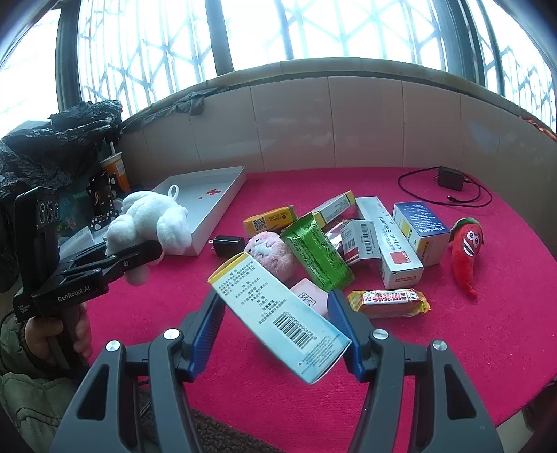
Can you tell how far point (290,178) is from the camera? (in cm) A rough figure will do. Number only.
53
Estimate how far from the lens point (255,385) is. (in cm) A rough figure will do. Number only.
16
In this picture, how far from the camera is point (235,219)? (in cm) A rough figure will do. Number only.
40
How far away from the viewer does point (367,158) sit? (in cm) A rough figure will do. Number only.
52
